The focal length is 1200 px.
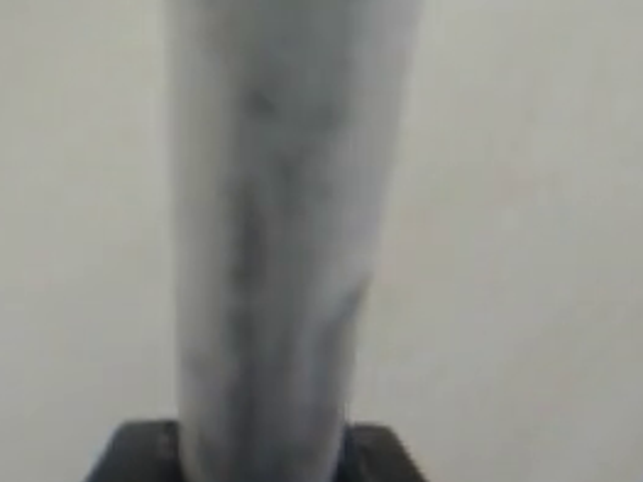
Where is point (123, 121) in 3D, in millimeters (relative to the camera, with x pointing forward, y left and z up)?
(210, 35, 21)

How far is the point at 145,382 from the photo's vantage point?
23.4 centimetres

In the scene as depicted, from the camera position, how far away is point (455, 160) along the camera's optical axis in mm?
228

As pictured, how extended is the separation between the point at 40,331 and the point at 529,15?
0.11 metres

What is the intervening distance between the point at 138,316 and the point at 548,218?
0.08 metres

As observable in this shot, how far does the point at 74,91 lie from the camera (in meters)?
0.21

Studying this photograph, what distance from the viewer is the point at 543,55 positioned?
223mm

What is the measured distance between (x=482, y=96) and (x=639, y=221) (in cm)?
4.4

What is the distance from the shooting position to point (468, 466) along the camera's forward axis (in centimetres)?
26.0

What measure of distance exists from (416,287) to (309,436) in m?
0.14

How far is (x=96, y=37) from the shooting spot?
20.3 centimetres

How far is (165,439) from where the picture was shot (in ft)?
0.36

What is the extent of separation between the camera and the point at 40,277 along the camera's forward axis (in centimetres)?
21.9

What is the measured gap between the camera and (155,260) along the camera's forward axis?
223mm

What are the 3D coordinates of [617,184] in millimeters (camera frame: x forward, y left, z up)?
(238, -57, 11)

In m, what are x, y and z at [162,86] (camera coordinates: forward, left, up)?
(0.208, 0.028, 0.027)
